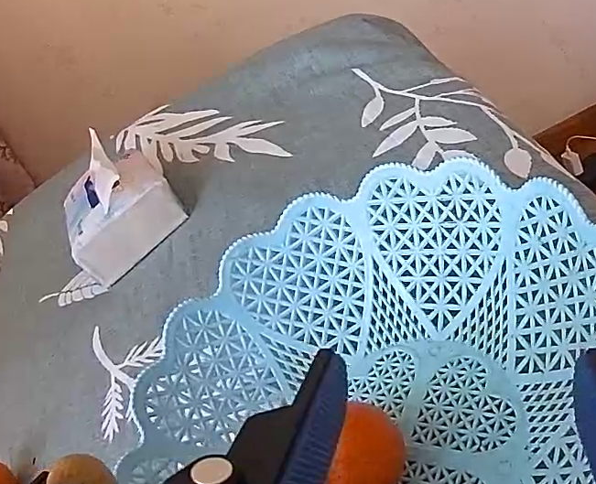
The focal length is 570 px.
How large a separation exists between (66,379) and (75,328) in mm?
48

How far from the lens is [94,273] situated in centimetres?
42.5

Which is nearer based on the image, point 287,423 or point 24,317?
point 287,423

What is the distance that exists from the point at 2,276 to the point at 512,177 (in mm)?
539

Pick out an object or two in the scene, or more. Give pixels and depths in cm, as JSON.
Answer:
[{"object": "held brown fruit", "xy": [79, 477], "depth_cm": 15.8}, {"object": "basket", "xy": [444, 246], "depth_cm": 23.6}]

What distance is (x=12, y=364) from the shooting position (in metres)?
0.441

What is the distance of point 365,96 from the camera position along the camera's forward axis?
0.447 meters

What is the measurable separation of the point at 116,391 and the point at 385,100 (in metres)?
0.288

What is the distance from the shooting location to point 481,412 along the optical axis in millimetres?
200

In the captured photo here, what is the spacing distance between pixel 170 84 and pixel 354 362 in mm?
1065

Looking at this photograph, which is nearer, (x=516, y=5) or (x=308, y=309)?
(x=308, y=309)

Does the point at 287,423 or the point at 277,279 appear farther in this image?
the point at 277,279

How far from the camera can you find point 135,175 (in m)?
0.440

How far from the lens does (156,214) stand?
0.430m

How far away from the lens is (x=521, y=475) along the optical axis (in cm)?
17.5

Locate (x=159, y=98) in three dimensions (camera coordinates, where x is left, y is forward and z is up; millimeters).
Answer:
(320, 1208, 310)

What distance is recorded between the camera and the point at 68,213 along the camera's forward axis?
0.483 m

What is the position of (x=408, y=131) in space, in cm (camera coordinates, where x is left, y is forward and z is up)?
(-7.3, 36.9, 7.5)
